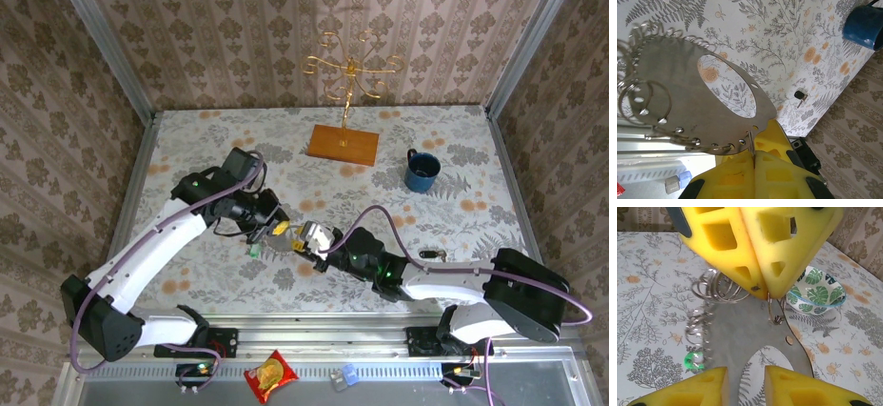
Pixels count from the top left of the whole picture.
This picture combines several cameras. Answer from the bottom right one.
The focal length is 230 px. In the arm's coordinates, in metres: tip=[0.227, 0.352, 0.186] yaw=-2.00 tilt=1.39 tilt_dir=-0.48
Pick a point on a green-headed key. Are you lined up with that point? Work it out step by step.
Green-headed key: at (694, 361)
Spot straight below the gripper: (746, 377)
Error right in the picture: about -0.024 m
Error up in the picture: about 0.125 m
Picture right, in the arm's axes = (cos(yaw), sin(yaw)) = (cos(-2.00), sin(-2.00)) = (-0.416, -0.909)
Picture up, in the arm's axes = (-sin(yaw), cos(yaw)) = (0.909, -0.416)
Move = error right * picture right + error up * picture up = -0.024 * (-0.416, -0.909) + 0.125 * (0.909, -0.416) = (0.124, -0.030) m
Target = tip + move = (0.227, 0.352) + (0.124, -0.030) = (0.351, 0.322) m
Distance to move = sqrt(0.124^2 + (-0.030)^2) = 0.128 m
Lined up (within 0.02 m)? 0.128 >= 0.02, so no
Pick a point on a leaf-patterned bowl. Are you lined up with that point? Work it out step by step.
Leaf-patterned bowl: at (815, 290)
Spot straight below the gripper: (746, 377)
Error right in the picture: about 0.180 m
Error up in the picture: about 0.306 m
Picture right, in the arm's axes = (cos(yaw), sin(yaw)) = (cos(-2.00), sin(-2.00)) = (-0.416, -0.909)
Picture up, in the arm's axes = (-sin(yaw), cos(yaw)) = (0.909, -0.416)
Move = error right * picture right + error up * picture up = 0.180 * (-0.416, -0.909) + 0.306 * (0.909, -0.416) = (0.203, -0.291) m
Target = tip + move = (0.227, 0.352) + (0.203, -0.291) = (0.430, 0.061) m
Distance to move = sqrt(0.203^2 + (-0.291)^2) = 0.355 m
Lined up (within 0.02 m)? 0.355 >= 0.02, so no
